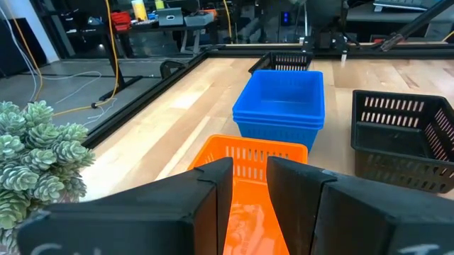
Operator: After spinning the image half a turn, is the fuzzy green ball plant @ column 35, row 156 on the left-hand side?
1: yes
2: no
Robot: 2
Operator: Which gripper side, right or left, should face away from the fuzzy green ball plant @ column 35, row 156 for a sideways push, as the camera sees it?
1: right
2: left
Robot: 1
